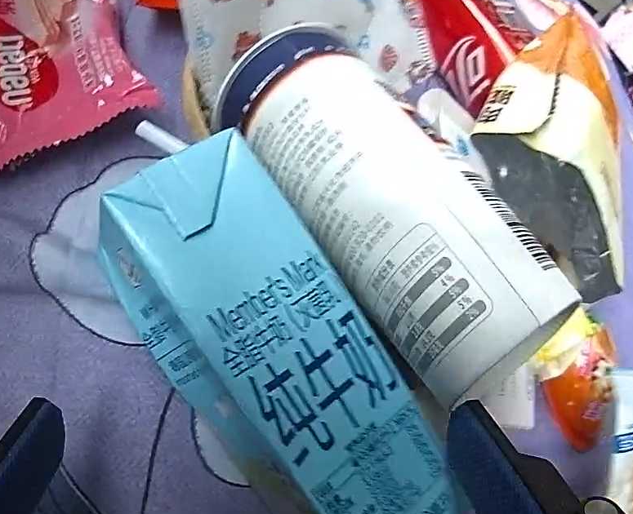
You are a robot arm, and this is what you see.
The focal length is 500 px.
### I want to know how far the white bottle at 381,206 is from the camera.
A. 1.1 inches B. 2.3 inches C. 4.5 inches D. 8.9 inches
C. 4.5 inches

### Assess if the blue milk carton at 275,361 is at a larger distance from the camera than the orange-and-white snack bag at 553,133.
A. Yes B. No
B. No

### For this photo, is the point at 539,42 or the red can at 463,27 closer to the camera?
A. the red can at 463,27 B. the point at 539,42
B. the point at 539,42

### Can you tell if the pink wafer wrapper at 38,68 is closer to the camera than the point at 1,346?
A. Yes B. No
B. No

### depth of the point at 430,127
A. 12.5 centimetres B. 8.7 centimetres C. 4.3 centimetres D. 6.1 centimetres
A. 12.5 centimetres

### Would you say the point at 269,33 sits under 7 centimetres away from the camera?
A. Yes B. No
B. No

